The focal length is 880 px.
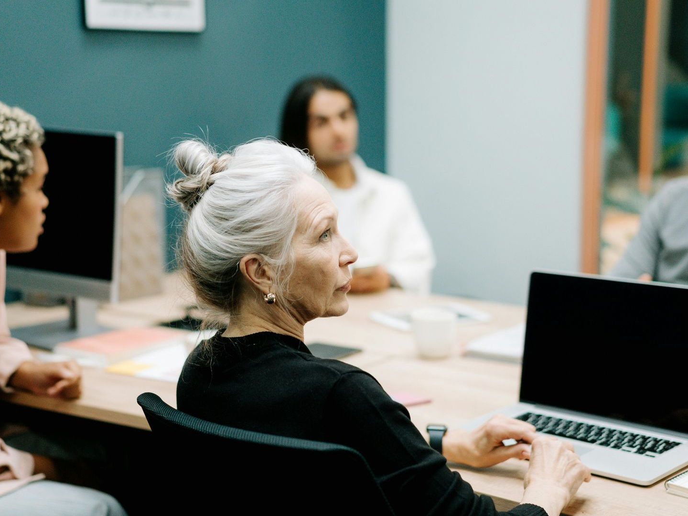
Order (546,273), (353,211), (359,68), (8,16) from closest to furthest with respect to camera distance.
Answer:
(546,273)
(8,16)
(353,211)
(359,68)

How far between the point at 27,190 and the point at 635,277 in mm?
1729

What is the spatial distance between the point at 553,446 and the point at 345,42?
278 centimetres

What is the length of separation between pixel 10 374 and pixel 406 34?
268 cm

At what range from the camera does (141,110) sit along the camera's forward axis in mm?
3030

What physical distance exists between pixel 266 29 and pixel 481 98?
1042 millimetres

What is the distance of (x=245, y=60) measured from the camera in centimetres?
340

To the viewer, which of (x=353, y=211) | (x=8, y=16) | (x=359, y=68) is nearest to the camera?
(x=8, y=16)

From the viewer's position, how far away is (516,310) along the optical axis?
8.60 feet

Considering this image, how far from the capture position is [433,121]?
4.08 m

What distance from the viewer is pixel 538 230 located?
3875 mm

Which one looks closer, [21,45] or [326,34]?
[21,45]

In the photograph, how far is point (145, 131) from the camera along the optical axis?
3.06m

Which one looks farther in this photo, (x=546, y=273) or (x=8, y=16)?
(x=8, y=16)

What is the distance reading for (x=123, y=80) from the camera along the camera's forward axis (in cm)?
295

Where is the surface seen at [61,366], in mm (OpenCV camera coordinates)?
(-611, 235, 1902)

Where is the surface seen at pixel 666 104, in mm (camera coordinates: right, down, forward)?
(1359, -645, 3679)

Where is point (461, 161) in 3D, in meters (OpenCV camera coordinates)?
(0.54, -0.45, 4.03)

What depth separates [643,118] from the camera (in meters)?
3.74

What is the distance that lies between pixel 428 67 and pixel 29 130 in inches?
97.5

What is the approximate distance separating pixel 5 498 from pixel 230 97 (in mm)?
1988

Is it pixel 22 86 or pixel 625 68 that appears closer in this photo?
pixel 22 86

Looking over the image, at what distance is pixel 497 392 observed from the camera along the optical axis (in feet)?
6.13
